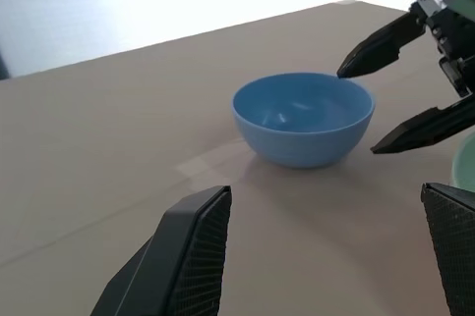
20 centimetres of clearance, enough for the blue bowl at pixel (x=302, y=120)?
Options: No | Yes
Yes
